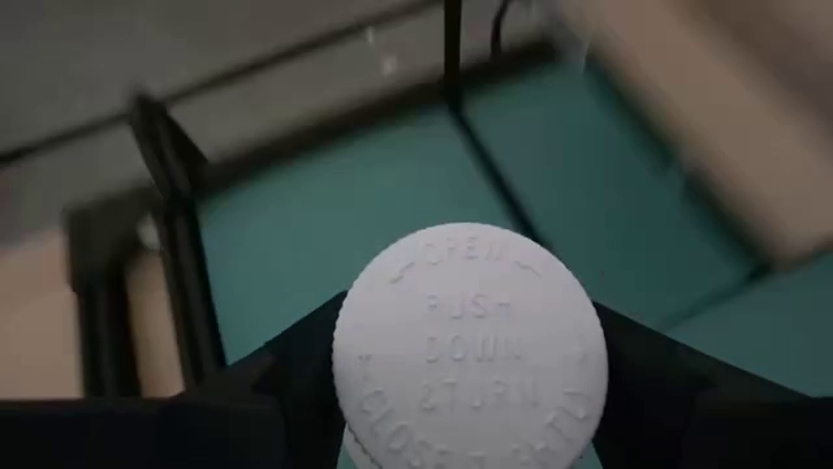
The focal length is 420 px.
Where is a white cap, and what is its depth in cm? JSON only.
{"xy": [470, 356], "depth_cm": 6.9}
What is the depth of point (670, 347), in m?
0.073
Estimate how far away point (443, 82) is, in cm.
31.2
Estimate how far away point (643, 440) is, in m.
0.069
